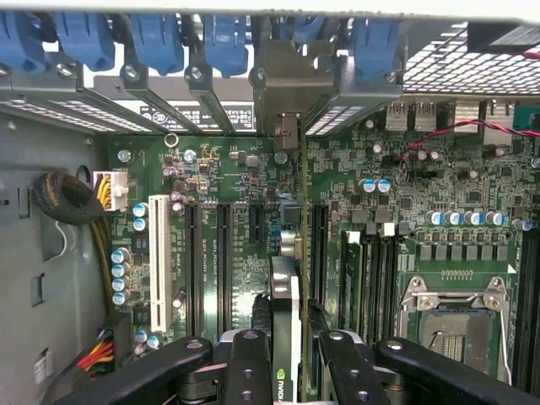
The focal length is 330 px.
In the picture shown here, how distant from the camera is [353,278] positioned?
0.715 feet

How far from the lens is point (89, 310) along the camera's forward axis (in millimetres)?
203

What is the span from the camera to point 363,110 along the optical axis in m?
0.13

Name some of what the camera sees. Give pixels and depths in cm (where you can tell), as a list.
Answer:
- gpu [284,296]
- motherboard [438,202]: 21.8 cm

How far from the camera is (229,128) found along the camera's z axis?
0.19 meters

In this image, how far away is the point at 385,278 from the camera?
221mm

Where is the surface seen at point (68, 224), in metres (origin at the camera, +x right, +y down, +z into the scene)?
(-0.105, 0.010, 0.172)

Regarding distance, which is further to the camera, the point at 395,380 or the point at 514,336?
the point at 514,336

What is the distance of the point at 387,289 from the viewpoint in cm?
22.1

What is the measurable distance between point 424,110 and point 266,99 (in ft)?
0.41

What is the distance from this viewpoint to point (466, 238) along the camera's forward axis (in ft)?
0.72

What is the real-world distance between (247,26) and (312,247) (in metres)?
0.15

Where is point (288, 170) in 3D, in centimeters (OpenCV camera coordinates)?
(1.2, -2.3, 21.5)

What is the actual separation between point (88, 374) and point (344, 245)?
16.5cm

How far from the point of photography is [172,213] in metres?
0.21

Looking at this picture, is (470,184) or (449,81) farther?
(470,184)

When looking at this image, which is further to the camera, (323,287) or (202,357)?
(323,287)
